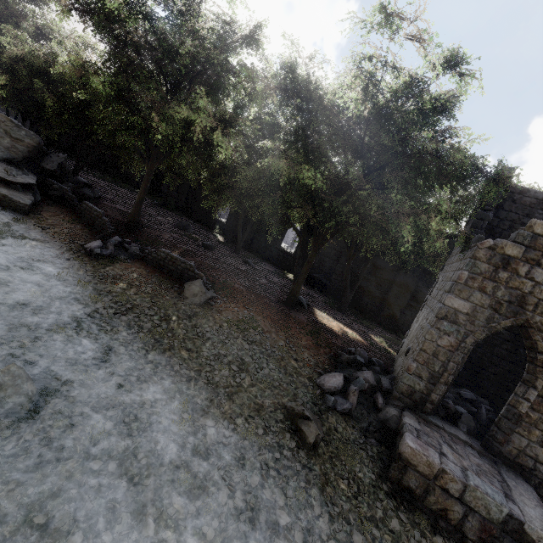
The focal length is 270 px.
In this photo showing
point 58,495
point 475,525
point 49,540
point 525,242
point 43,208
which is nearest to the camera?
point 49,540

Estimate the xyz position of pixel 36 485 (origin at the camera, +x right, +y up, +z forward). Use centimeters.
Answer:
(-397, -361, 457)

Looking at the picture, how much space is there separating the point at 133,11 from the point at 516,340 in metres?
20.6

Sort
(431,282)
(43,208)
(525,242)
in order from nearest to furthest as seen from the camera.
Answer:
(525,242) → (43,208) → (431,282)

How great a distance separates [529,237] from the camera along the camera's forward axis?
25.6 ft

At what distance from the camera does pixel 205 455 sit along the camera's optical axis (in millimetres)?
6051

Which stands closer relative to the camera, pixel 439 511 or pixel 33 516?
pixel 33 516

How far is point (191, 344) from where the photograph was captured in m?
8.90

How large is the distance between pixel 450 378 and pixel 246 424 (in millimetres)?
6590

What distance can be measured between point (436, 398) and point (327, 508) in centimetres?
500

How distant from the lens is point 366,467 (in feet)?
24.0

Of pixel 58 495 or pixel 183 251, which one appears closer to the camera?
pixel 58 495

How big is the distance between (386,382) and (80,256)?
12912mm

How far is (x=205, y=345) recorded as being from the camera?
29.9 ft

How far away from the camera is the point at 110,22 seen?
11109 millimetres

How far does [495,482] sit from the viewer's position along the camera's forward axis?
275 inches

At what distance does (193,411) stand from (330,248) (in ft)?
64.1

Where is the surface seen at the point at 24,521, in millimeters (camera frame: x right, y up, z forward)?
(-3793, -3832, 4164)

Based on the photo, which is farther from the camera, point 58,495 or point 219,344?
point 219,344

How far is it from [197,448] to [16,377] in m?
3.98

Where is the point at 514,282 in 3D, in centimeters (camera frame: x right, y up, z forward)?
(716, -31, 800)

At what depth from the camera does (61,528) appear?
4.25 meters

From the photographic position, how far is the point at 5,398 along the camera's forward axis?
17.5 ft
